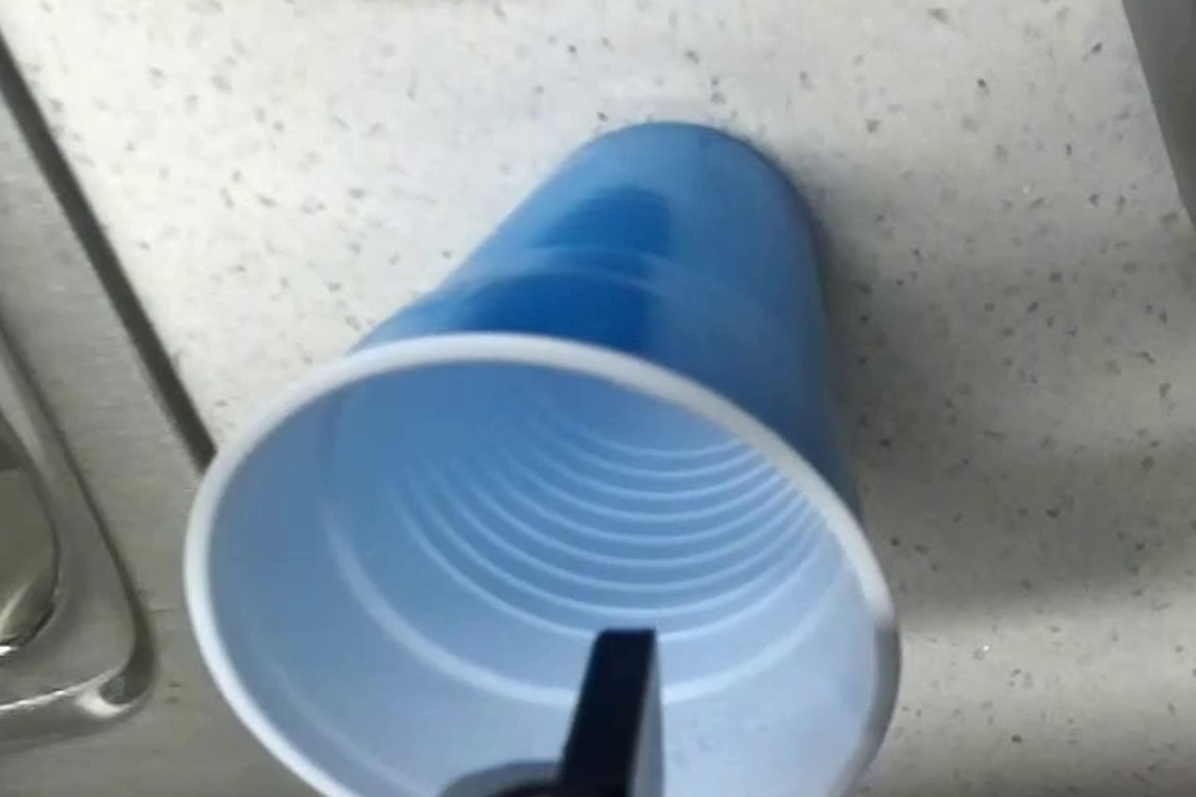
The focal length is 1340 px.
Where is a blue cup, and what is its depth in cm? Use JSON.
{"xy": [548, 473], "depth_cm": 22.8}
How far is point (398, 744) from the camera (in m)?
0.19
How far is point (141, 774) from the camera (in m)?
0.37
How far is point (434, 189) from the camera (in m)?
0.26
